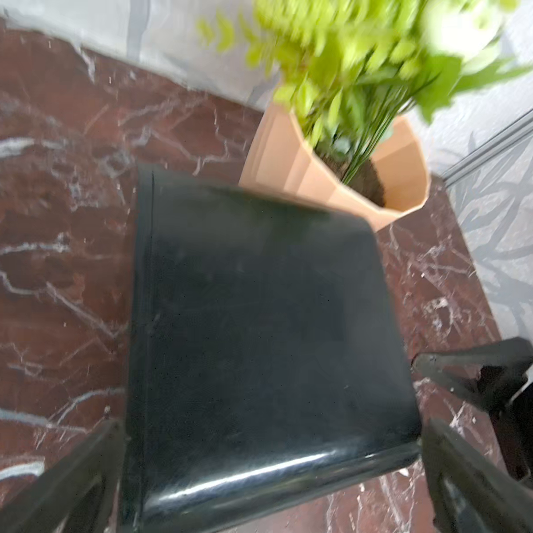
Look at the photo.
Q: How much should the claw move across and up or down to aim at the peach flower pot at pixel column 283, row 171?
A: About 1 cm right and 3 cm up.
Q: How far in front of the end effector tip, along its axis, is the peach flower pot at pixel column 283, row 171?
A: 24 cm along the approach axis.
